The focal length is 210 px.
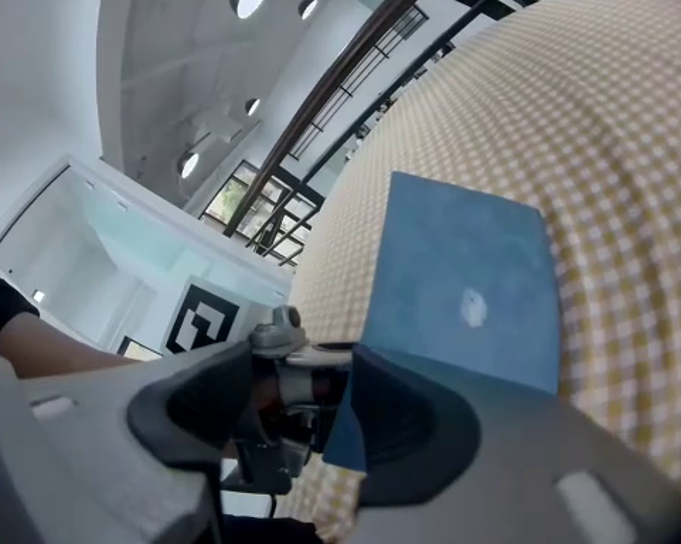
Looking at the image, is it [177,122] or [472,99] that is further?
[177,122]

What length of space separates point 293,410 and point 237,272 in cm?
169.3

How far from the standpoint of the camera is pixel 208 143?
360.9 centimetres

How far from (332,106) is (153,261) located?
22.589 feet

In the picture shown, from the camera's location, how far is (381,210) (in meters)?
0.39

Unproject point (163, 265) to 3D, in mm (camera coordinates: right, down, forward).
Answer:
(-1310, -8, 1260)

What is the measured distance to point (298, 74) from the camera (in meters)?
4.72

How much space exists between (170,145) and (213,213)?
2251 millimetres

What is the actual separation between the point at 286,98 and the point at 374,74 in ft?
9.44

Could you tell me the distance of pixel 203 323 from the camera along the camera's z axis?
0.12 metres

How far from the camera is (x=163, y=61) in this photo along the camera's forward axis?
1.72 meters

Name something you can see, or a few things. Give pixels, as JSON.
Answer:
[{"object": "blue cover", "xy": [460, 289]}]

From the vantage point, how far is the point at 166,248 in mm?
1285

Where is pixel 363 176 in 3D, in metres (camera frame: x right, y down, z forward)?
(0.064, -0.243, 0.516)

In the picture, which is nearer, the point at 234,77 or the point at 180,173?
the point at 180,173

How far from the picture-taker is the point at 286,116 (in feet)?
19.02

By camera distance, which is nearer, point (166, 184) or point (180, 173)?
point (180, 173)

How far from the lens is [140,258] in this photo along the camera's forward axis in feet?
3.75
